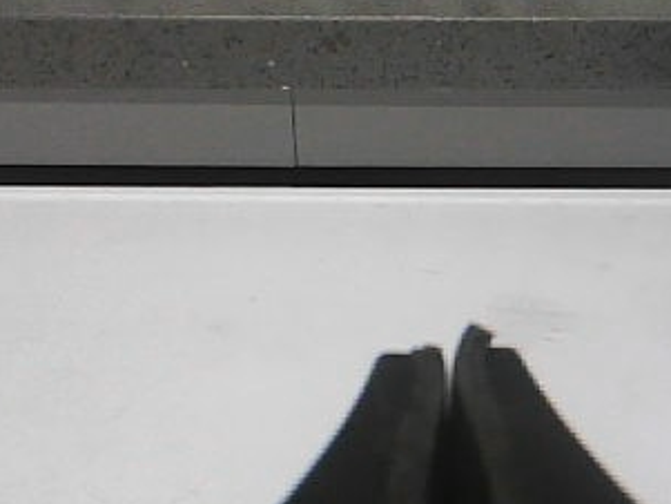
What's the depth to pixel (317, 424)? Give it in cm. About 41.7 centimeters
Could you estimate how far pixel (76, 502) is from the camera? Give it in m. About 0.388 meters
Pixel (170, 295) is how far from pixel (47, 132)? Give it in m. About 0.152 meters
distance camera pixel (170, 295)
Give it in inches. About 19.9 inches
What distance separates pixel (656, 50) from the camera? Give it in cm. About 53.2 centimeters
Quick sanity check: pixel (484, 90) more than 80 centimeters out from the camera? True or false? False
